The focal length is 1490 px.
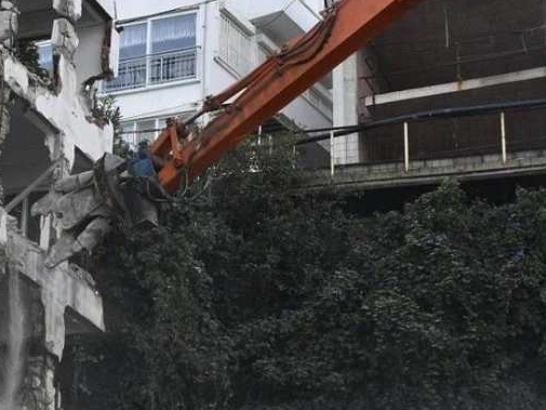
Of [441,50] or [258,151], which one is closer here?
[258,151]

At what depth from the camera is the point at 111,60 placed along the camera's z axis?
25.6 metres

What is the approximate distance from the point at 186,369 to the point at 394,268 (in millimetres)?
4110

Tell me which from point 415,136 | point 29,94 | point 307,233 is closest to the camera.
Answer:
point 29,94

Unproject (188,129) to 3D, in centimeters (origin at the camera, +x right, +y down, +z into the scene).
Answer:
(-115, -103, 2031)

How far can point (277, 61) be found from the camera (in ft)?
65.0

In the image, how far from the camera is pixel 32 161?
24.7m

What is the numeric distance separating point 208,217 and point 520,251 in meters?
5.59

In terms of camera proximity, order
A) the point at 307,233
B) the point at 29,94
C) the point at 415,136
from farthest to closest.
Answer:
1. the point at 415,136
2. the point at 307,233
3. the point at 29,94

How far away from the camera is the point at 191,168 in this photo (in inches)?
785

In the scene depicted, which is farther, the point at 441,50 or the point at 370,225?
the point at 441,50

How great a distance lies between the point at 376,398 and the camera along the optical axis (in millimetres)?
24491

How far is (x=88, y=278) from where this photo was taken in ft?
79.6

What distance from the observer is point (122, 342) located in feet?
81.5

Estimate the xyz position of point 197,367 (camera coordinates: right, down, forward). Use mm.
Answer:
(-1212, 2599, 23859)

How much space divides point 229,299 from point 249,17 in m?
12.5

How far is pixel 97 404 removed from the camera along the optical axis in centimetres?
2477

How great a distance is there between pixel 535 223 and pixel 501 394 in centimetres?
360

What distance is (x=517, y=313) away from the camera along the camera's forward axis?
25.5 m

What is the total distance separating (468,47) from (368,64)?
7.75ft

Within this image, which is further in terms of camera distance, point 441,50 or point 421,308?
point 441,50

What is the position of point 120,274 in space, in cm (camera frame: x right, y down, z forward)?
(-259, 118, 2519)

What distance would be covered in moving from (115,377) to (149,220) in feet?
20.3
